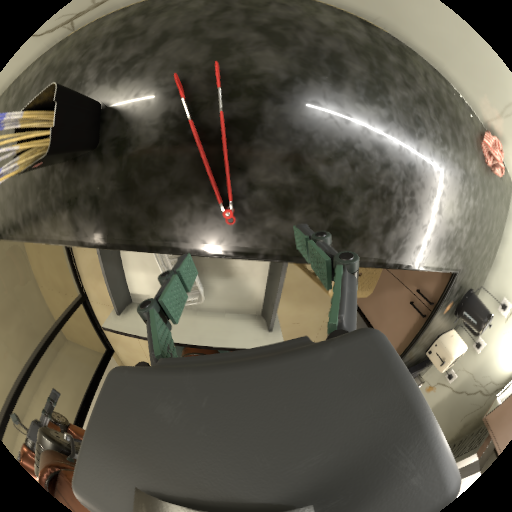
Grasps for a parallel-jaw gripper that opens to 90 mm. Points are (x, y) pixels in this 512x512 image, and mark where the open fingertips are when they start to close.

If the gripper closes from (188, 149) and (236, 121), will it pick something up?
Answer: Yes

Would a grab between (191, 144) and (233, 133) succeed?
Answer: Yes

